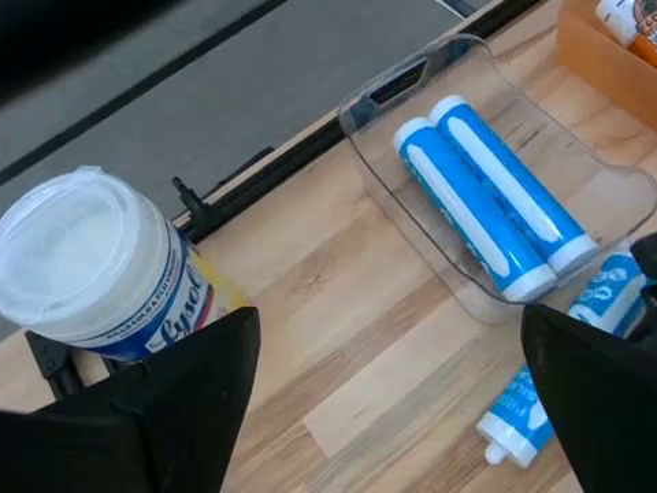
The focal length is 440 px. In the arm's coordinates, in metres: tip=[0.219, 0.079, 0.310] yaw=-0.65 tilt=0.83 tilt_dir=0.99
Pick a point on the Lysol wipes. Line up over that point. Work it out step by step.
Lysol wipes: pixel (97, 280)
Going straight down, the gripper lands at: (392, 438)
Offset right in the picture ≈ -0.169 m
Offset up in the picture ≈ 0.069 m
Picture right, in the arm's axes = (cos(yaw), sin(yaw)) = (cos(-0.65), sin(-0.65)) = (0.796, -0.605)
Picture up, in the arm's axes = (-sin(yaw), cos(yaw)) = (0.605, 0.796)
Move = offset right × picture right + offset up × picture up = -0.169 × (0.796, -0.605) + 0.069 × (0.605, 0.796) = (-0.093, 0.157) m
Target = tip + move = (0.219, 0.079) + (-0.093, 0.157) = (0.126, 0.236) m
Distance to move = √((-0.093)² + 0.157²) = 0.182 m
Lined up before the move (within 0.02 m)? 0.182 ≥ 0.02, so no
